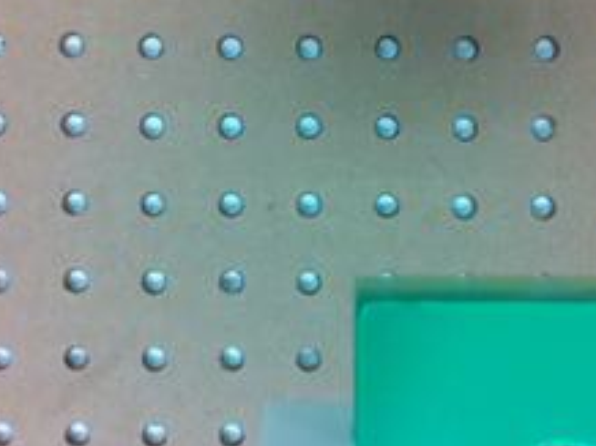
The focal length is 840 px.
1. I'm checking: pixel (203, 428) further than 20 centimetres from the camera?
yes
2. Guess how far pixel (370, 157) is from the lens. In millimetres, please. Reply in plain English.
Pixel (370, 157) appears at a camera distance of 270 millimetres.
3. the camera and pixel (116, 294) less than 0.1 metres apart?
no
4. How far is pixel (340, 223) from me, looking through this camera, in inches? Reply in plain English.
The estimated depth of pixel (340, 223) from the camera is 10.7 inches.
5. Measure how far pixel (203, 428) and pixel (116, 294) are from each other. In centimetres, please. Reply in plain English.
The real-world distance between pixel (203, 428) and pixel (116, 294) is approximately 5.2 centimetres.
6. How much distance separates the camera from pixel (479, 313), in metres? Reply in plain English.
The camera sees pixel (479, 313) at a depth of 0.116 metres.
